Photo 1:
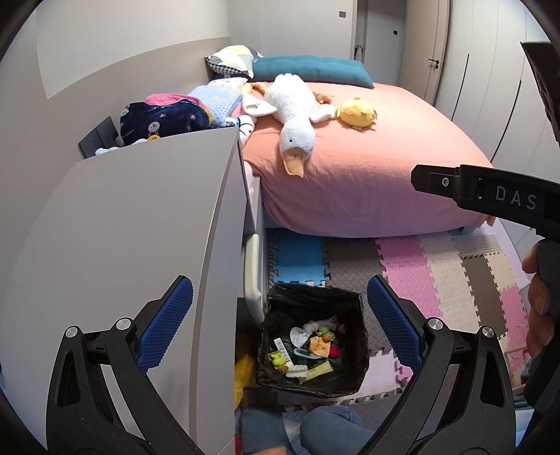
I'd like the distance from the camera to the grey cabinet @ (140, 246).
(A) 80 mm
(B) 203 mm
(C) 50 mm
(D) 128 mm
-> B
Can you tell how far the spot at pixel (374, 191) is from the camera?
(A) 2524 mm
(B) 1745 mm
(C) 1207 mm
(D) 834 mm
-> D
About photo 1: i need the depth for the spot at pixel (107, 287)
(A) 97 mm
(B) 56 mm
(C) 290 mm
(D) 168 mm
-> D
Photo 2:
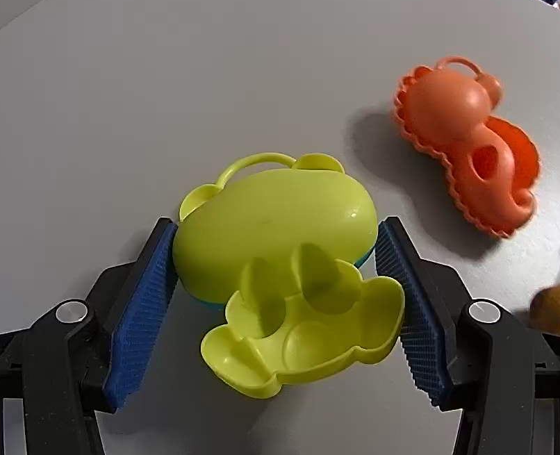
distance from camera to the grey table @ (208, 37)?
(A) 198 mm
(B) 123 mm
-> A
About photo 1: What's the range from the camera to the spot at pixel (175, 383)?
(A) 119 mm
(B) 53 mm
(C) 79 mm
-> A
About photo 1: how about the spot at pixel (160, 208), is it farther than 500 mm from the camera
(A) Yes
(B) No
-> B
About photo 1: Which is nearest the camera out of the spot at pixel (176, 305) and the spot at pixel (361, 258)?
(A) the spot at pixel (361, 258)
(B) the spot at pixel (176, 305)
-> B
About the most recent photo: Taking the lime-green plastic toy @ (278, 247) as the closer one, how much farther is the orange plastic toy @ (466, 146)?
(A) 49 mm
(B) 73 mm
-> A
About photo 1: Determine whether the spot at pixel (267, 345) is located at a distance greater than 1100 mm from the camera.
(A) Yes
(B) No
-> B
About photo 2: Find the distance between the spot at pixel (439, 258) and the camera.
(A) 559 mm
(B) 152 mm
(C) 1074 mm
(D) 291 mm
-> B
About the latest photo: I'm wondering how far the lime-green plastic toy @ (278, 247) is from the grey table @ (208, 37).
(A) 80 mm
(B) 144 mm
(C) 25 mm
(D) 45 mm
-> B
